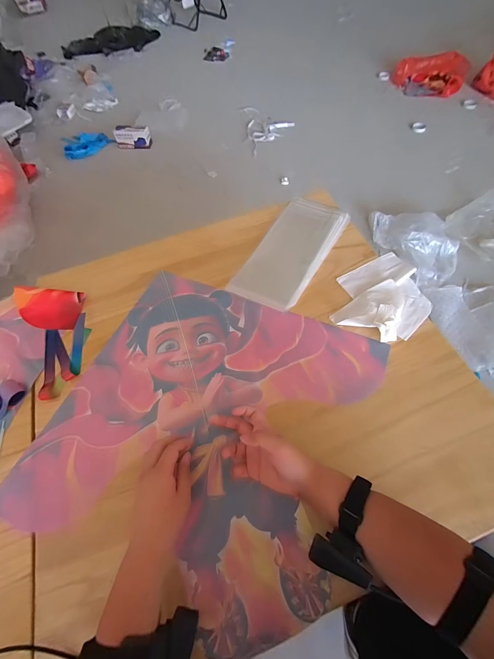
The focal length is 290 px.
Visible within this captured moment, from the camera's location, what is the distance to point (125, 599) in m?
0.325

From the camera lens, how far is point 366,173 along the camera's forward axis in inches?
59.94

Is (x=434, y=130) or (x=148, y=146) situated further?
(x=148, y=146)

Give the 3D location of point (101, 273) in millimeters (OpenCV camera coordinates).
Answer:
(-344, -132, 676)

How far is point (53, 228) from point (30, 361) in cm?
124.9

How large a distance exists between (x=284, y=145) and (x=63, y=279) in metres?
1.553

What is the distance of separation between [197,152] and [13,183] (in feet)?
3.242

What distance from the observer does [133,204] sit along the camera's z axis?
1688 mm

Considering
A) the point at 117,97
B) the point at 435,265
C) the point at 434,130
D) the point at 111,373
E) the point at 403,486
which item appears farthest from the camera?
the point at 117,97

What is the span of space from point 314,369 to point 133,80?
261.7 centimetres

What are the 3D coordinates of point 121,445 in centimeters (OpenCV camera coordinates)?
(-21.6, 20.0, 49.2)

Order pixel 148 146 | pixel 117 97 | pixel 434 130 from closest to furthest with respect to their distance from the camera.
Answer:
pixel 434 130
pixel 148 146
pixel 117 97

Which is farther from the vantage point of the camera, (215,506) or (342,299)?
(342,299)

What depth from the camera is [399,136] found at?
1.613 meters

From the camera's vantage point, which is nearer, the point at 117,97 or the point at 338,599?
the point at 338,599

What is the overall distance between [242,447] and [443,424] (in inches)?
12.87

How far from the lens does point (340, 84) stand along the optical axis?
1930mm

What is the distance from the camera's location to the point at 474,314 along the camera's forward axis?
1.062 m

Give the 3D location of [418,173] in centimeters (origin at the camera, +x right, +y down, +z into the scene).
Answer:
(86.5, -78.6, 144.6)

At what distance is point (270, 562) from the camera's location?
40.2cm

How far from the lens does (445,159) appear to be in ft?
4.788

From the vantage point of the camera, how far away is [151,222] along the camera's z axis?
1.660 meters

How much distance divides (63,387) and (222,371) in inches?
11.92
